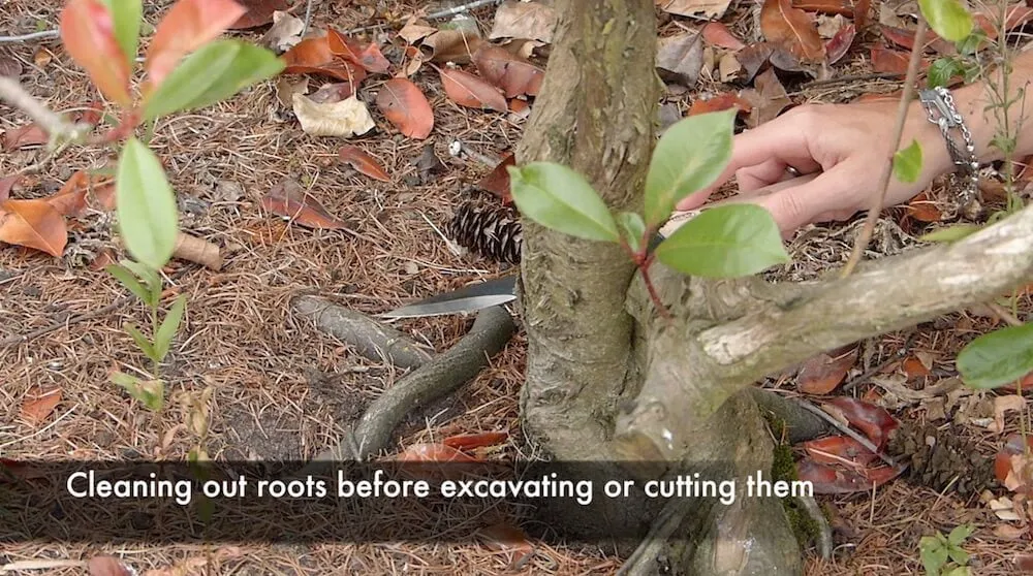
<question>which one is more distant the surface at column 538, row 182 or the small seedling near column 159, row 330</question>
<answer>The small seedling near column 159, row 330</answer>
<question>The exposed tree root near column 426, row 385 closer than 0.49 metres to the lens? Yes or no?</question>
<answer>No</answer>
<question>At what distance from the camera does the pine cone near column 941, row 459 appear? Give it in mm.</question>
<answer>Approximately 844 millimetres</answer>
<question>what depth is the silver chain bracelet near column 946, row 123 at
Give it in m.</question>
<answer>Approximately 0.885 metres</answer>
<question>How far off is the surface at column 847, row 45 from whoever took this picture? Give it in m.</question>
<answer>Approximately 1.091 metres</answer>
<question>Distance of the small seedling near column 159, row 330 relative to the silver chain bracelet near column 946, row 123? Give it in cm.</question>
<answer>Approximately 49.7 centimetres</answer>
